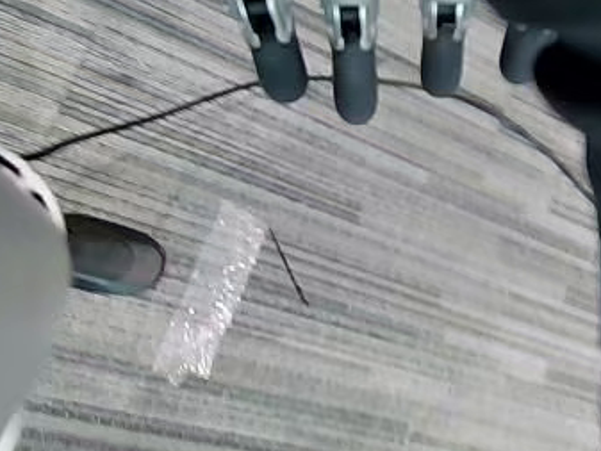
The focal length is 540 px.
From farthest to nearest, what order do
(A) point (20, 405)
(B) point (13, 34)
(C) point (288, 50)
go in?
(B) point (13, 34) → (A) point (20, 405) → (C) point (288, 50)

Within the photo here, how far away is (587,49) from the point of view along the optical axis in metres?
0.055

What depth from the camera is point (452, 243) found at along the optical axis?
2.227 ft

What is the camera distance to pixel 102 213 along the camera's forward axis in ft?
1.952

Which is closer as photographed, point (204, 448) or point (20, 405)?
point (20, 405)

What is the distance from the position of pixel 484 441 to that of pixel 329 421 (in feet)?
0.703

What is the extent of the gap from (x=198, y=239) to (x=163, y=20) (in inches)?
9.15

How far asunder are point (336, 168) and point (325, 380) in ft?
0.809

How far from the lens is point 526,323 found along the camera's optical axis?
0.702 m

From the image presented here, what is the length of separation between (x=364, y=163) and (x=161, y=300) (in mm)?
269

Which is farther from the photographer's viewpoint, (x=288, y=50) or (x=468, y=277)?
(x=468, y=277)

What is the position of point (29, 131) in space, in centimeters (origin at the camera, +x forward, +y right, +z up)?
(57.5, -24.9, 9.1)

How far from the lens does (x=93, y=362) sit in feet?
1.941

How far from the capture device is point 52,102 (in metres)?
0.579

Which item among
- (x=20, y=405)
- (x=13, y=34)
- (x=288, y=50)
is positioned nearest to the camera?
(x=288, y=50)

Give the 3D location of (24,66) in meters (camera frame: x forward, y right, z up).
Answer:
(0.575, -0.255, 0.152)

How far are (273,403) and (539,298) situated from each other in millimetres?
374

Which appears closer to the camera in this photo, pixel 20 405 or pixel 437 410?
pixel 20 405

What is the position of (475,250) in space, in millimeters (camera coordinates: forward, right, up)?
(685, 228, -33)

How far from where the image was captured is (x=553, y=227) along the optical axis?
712 mm

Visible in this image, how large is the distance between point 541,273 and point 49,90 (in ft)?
2.014

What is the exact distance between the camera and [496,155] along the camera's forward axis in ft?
2.275

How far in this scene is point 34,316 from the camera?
0.200 metres
